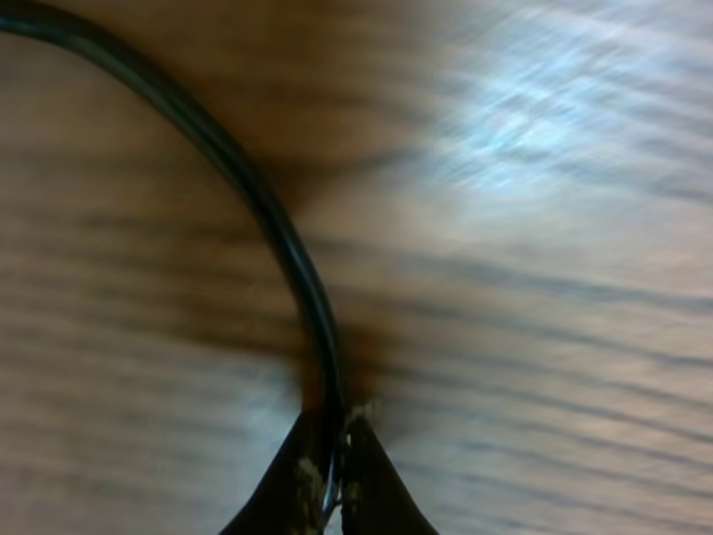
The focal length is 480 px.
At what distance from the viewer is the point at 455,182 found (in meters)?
0.079

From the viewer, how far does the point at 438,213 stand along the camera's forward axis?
81 mm

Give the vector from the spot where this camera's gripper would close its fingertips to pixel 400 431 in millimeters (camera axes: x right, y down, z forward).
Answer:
(13, -1, 3)

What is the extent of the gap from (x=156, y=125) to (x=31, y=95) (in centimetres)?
2.1

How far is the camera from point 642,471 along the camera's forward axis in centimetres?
10.0

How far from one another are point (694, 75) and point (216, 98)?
72mm

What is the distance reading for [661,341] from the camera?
0.089 meters

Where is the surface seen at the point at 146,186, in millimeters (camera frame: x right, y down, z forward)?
(-36, -14, 81)

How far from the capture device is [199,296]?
0.088m

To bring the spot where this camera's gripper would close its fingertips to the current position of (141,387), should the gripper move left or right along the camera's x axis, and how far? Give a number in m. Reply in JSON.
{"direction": "left", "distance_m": 0.039}

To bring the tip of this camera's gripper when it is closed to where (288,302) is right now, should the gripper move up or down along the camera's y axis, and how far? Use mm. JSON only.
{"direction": "up", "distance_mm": 28}

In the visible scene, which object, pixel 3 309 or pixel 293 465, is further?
pixel 3 309

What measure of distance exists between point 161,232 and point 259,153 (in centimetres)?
2.3

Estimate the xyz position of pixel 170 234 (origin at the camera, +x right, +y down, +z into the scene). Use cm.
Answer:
(-3.3, -0.6, 8.4)

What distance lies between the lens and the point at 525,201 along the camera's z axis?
3.16 inches

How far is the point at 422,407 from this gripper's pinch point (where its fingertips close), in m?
0.018

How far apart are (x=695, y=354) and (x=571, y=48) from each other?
60 millimetres

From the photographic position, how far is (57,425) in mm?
100

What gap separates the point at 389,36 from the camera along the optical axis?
7.2cm

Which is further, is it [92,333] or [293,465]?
[92,333]

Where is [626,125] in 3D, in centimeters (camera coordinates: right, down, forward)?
(4.2, -2.2, 7.6)

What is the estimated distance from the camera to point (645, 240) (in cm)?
8.2

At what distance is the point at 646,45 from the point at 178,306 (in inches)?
3.43

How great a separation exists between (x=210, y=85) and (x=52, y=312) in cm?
5.4
